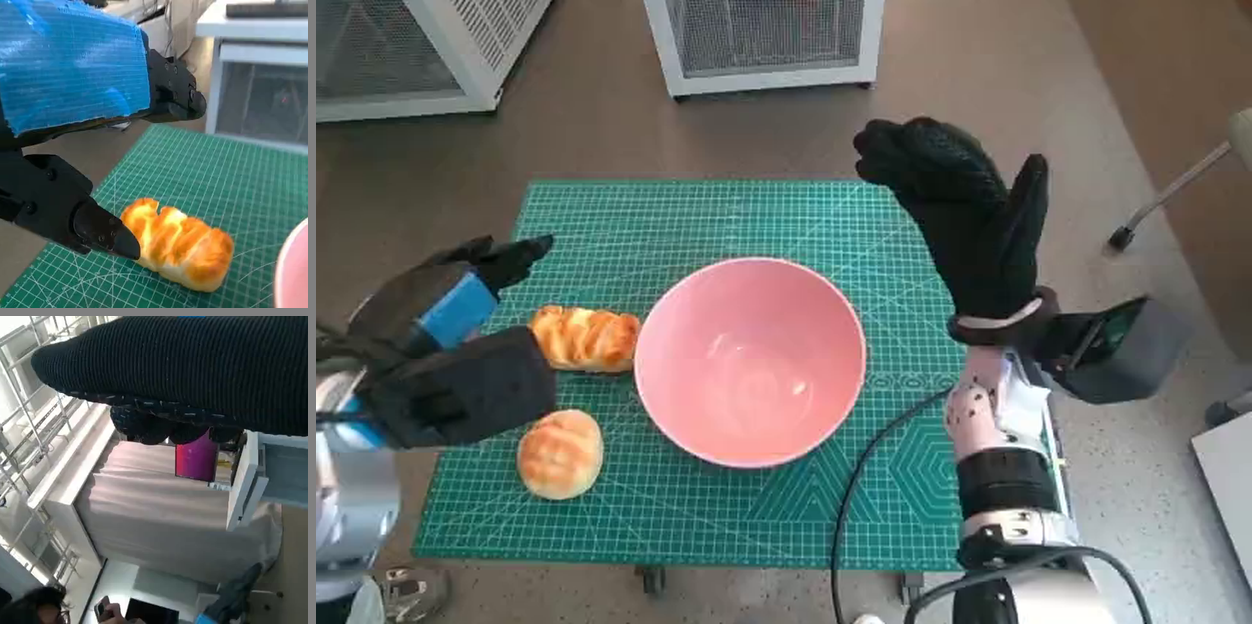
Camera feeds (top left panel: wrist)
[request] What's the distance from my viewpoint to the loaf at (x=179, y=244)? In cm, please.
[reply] 21.5 cm.
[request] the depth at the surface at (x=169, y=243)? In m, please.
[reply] 0.217 m.
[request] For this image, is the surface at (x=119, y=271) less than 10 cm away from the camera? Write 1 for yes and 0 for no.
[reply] 0
